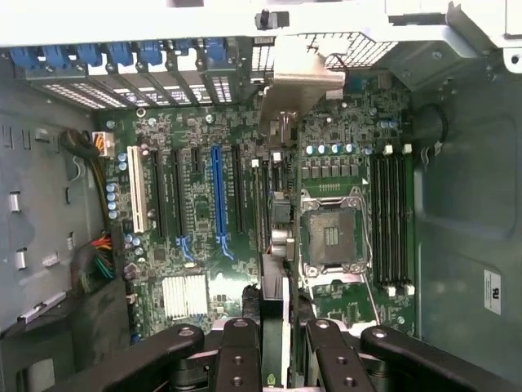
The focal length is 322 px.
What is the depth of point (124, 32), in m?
0.176
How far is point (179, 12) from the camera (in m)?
0.176
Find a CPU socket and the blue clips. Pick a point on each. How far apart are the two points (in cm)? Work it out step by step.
CPU socket: at (331, 232), depth ≈ 34.1 cm
Blue clips: at (122, 55), depth ≈ 20.5 cm
Gap across the image ≈ 20.8 cm
Depth gap = 34.1 - 20.5 = 13.6 cm
Straight-line distance = sqrt(gap across the image^2 + depth gap^2) = sqrt(20.8^2 + 13.6^2) = 24.9 cm
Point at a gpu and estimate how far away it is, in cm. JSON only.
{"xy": [276, 285], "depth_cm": 13.7}
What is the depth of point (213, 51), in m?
0.208
